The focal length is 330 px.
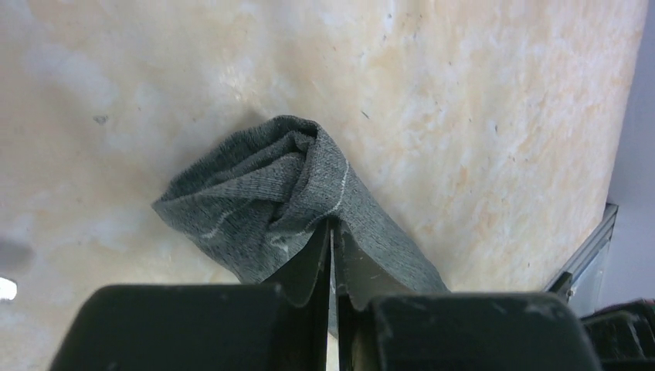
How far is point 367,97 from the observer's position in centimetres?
19.4

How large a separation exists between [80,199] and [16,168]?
0.020m

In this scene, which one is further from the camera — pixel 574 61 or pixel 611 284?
pixel 611 284

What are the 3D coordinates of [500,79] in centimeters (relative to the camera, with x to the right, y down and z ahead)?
(13.9, -8.8, 27.5)

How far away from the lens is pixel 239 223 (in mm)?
142

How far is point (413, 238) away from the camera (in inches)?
10.22

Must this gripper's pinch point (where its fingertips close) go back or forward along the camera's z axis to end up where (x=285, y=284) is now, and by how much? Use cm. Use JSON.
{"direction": "back", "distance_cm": 7.0}

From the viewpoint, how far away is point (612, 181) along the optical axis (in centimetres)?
62.6

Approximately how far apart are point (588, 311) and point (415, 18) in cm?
79.2

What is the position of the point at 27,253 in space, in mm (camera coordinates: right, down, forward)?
(-109, 24, 118)

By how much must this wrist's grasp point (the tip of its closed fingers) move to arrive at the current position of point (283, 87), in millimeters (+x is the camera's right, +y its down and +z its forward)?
(-24, -66, 11)

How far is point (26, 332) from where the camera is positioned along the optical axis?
0.124 meters

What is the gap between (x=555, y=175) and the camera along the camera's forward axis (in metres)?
0.407

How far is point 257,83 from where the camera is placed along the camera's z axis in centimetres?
15.3

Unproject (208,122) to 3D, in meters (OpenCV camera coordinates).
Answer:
(-0.054, -0.027, 0.144)

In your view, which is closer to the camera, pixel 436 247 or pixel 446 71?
pixel 446 71

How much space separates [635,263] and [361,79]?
2.557 feet

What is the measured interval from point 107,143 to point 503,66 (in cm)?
28.1

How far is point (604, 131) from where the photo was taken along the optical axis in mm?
477

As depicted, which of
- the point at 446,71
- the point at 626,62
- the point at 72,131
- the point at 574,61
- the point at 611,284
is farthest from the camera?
the point at 611,284

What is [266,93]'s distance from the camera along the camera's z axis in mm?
156

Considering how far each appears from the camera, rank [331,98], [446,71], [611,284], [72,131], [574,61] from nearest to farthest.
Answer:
[72,131] < [331,98] < [446,71] < [574,61] < [611,284]

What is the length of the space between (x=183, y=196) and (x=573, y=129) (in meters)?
0.451

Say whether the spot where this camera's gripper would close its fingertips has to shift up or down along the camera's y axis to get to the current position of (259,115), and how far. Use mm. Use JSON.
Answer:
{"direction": "up", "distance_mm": 52}

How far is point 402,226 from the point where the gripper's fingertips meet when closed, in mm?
111

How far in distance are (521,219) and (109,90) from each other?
0.401 m

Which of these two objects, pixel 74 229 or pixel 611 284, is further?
pixel 611 284
